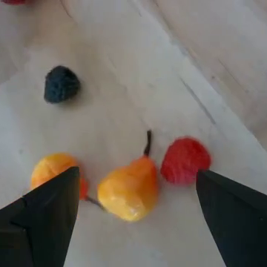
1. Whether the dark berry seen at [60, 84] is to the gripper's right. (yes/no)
No
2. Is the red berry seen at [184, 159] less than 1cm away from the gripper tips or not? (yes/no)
No
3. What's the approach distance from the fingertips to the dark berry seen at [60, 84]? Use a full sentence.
The approach-axis offset between the TCP and the dark berry seen at [60, 84] is 6.0cm.
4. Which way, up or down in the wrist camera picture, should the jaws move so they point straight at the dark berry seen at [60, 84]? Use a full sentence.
To line up on the dark berry seen at [60, 84], the camera view shows the gripper should go up.
